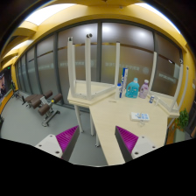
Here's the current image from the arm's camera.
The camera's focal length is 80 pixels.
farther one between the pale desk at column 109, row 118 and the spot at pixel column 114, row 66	the spot at pixel column 114, row 66
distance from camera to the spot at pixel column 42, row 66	4.9 feet
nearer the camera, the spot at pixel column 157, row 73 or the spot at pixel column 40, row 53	the spot at pixel column 157, row 73
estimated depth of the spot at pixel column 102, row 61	4.0 feet
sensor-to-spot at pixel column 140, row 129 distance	1.8 feet
